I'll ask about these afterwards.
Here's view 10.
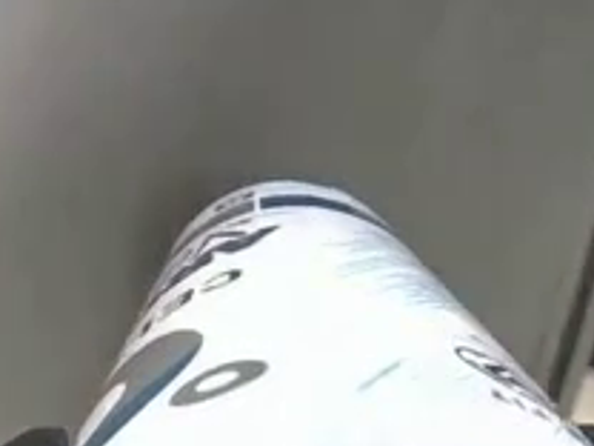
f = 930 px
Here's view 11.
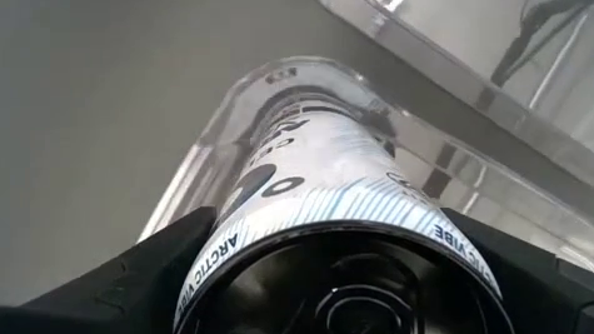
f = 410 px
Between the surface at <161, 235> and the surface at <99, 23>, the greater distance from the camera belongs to the surface at <99, 23>.
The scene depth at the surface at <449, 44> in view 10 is 28.8 centimeters.
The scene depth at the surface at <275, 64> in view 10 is 27.5 centimeters.
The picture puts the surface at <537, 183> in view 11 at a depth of 23.1 centimeters.
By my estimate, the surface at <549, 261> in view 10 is 30.3 centimeters from the camera.
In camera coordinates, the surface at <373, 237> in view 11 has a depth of 6.4 centimeters.
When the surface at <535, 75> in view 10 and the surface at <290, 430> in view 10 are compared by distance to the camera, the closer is the surface at <290, 430> in view 10.
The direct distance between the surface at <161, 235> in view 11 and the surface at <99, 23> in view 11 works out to 19.5 centimeters.
